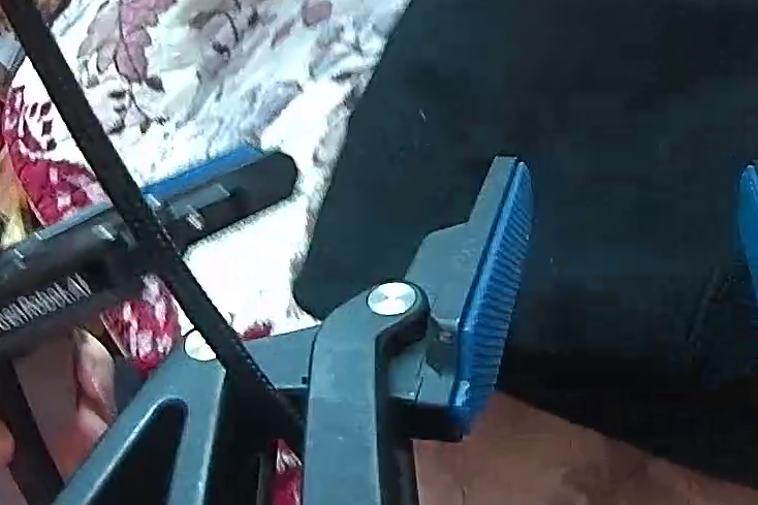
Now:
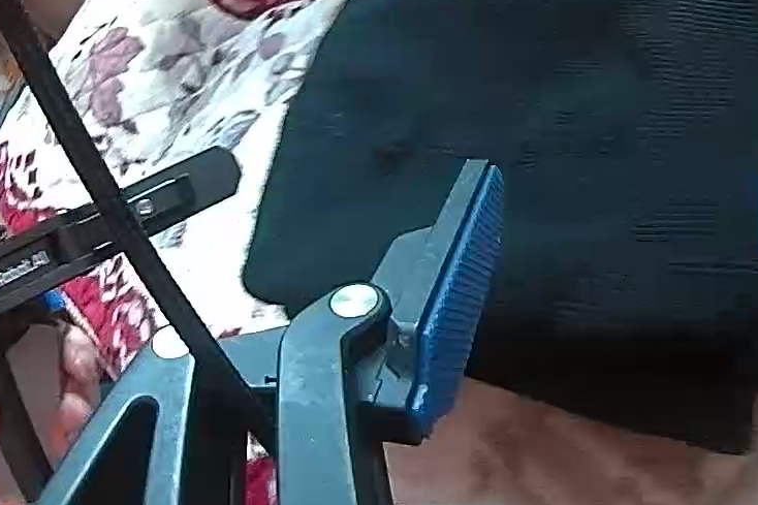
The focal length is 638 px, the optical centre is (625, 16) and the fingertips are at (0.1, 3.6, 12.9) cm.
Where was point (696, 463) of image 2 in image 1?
out of view
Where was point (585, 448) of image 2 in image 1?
[687, 501]
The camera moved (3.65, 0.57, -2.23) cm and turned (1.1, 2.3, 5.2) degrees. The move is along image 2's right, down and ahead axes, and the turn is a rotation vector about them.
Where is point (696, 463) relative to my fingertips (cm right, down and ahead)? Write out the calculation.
In image 1: out of view, so can't triangulate
Depth by eye ≈ 14.4 cm
Right of the camera ≈ 2.0 cm
Down from the camera ≈ 12.4 cm
Offset = (right, down, depth) - fingertips = (2.0, 12.4, 14.4) - (0.1, 3.6, 12.9) = (1.9, 8.8, 1.5) cm
Between the fingers? no
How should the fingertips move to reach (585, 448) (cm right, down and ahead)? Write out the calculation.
In image 1: (687, 501)
Lens distortion: too large to triangulate
Depth by eye ≈ 15.8 cm
Right of the camera ≈ -1.2 cm
Down from the camera ≈ 12.9 cm
Offset = (right, down, depth) - fingertips = (-1.2, 12.9, 15.8) - (0.1, 3.6, 12.9) = (-1.3, 9.3, 2.9) cm
Between the fingers? no
